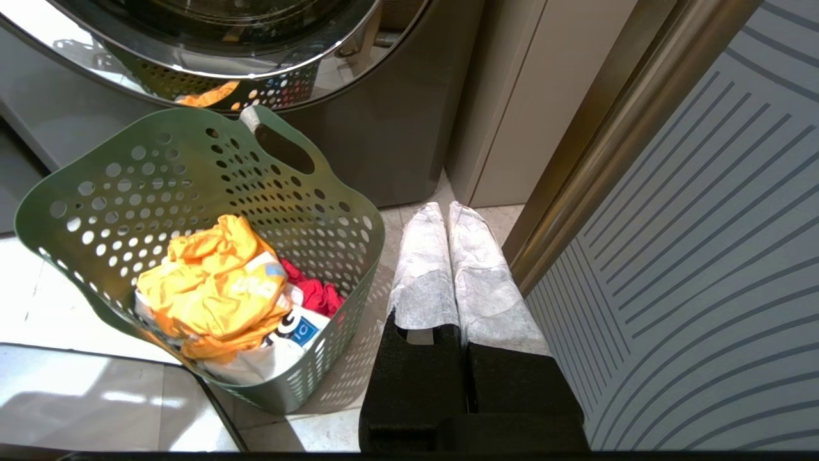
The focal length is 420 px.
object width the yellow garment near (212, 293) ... 20 cm
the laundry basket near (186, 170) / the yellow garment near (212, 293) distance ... 20 cm
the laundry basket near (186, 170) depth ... 65 cm
